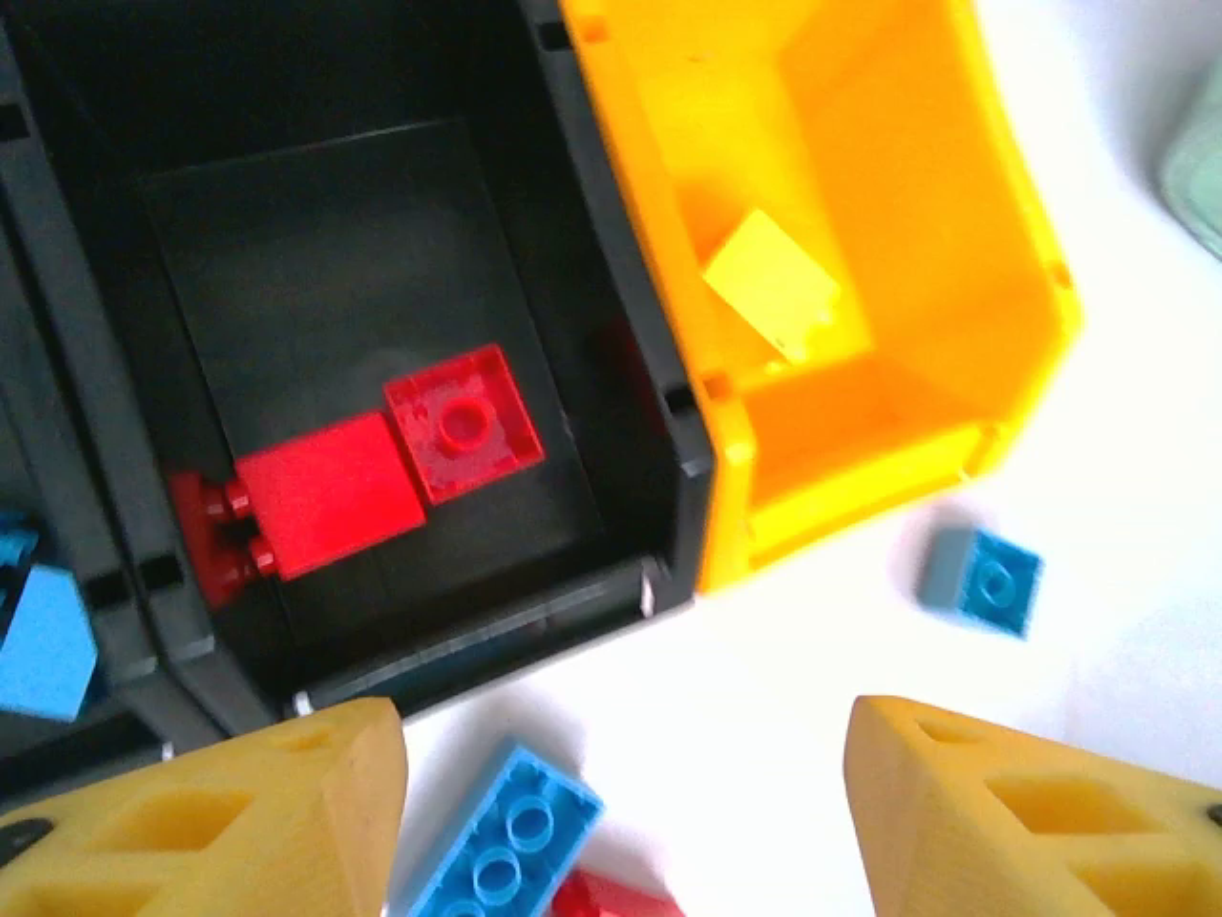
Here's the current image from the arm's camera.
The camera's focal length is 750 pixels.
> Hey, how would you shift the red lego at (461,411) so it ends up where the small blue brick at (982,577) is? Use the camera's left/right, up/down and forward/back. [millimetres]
Right by 168 mm / down by 54 mm / forward by 68 mm.
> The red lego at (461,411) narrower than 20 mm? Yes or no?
No.
